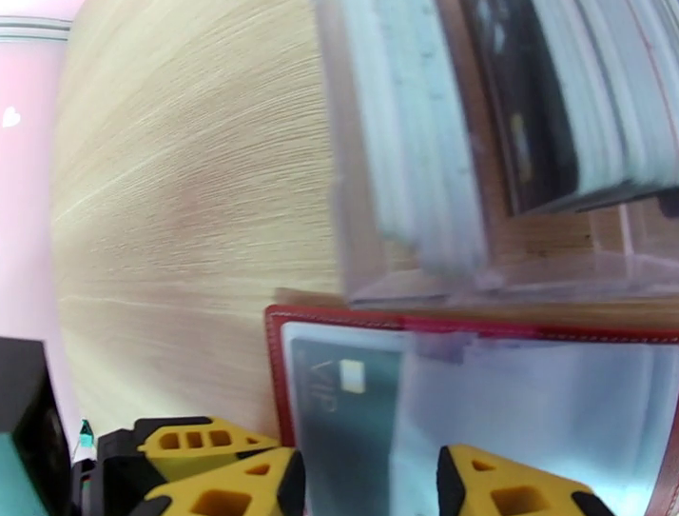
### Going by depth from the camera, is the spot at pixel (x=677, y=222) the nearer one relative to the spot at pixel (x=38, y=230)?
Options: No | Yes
Yes

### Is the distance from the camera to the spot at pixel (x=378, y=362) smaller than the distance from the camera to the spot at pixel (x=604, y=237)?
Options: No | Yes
No

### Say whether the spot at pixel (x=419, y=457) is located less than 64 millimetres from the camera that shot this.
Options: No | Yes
No

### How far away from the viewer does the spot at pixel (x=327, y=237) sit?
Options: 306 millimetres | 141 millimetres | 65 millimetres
141 millimetres

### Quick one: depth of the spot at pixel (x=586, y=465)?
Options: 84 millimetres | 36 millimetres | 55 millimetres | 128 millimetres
84 millimetres

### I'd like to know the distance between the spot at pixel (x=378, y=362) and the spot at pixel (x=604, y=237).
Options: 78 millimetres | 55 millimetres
78 millimetres

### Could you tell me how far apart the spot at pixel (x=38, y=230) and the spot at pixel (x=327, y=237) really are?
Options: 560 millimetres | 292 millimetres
560 millimetres

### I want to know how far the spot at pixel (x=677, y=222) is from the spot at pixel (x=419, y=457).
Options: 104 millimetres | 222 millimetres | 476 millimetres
104 millimetres

